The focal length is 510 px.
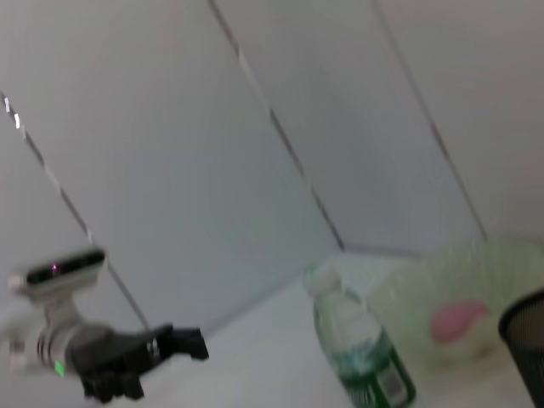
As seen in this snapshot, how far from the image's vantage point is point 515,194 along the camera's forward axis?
67.1 centimetres

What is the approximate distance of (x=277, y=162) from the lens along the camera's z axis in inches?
44.50

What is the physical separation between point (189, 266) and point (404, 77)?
0.575 m

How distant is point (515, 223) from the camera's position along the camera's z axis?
69.7 cm

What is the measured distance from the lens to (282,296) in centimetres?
109.4

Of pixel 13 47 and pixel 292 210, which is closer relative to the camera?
pixel 13 47

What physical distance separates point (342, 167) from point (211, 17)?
40.9cm

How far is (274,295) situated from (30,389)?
50.1 centimetres

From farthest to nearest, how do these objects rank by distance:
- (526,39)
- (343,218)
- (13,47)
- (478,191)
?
(343,218) > (13,47) > (478,191) > (526,39)

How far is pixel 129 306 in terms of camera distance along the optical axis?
101.9 cm

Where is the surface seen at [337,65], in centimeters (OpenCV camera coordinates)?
(9.9, -23.2, 85.8)

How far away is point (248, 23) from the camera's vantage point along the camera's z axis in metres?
1.017

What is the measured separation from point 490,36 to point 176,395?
70.6cm

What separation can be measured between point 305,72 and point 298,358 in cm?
50.3

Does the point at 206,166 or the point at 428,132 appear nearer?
the point at 428,132

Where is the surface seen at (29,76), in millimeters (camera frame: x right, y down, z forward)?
(-446, -232, 934)

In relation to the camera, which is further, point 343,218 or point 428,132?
point 343,218

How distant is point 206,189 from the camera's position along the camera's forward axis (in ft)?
3.510

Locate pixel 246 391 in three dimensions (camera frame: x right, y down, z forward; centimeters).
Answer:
(-4.5, 27.0, 75.0)

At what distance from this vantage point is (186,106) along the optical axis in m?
1.048

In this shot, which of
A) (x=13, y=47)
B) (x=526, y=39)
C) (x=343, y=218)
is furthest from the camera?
(x=343, y=218)

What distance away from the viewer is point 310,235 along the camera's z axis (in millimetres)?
1179

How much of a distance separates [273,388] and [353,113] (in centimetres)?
46.6
